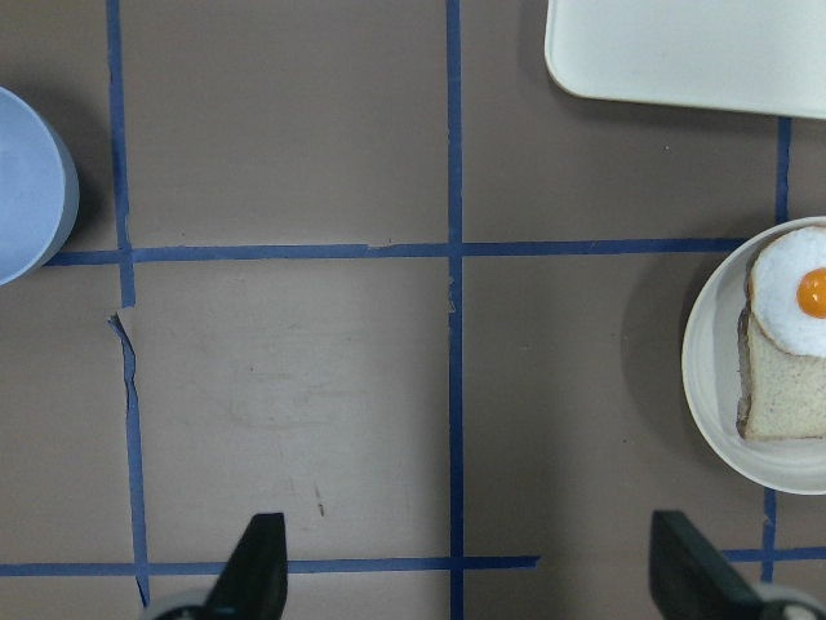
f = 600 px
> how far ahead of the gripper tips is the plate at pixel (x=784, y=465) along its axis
About 10.9 inches.
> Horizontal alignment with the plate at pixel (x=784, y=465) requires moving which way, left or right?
Right.
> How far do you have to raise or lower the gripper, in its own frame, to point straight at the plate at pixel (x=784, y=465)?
Down by 3.4 inches.
